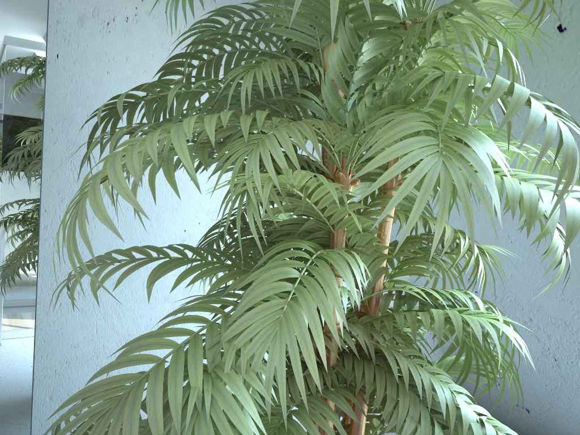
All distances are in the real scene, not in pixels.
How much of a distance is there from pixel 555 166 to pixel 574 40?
436 millimetres

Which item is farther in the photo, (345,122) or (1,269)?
(1,269)

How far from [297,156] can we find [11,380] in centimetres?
135

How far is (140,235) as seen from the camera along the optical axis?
1.77 meters

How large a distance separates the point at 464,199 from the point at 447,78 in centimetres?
17

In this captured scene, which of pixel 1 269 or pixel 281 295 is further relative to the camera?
pixel 1 269

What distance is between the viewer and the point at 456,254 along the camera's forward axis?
40.2 inches

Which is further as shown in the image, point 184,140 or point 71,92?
point 71,92

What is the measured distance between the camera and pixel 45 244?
1607mm

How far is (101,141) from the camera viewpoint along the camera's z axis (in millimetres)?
828

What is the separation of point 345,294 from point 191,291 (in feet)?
3.92

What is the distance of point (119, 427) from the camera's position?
0.54 m

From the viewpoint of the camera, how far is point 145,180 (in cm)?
177

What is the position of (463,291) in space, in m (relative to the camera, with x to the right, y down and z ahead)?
(0.77, 0.33, 2.23)

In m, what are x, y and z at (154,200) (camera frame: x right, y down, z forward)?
(-0.17, -0.02, 0.64)

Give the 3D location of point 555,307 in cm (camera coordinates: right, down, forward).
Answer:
(98, 33, 186)

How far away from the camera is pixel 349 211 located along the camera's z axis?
708mm

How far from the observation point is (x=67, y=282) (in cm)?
74

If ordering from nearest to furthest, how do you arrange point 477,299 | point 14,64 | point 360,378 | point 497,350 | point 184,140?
point 184,140 < point 360,378 < point 477,299 < point 14,64 < point 497,350

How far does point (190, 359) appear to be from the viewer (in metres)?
0.60

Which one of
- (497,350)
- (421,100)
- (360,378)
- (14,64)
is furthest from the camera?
(497,350)

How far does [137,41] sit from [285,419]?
1.49 m

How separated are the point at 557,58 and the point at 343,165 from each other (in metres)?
0.86
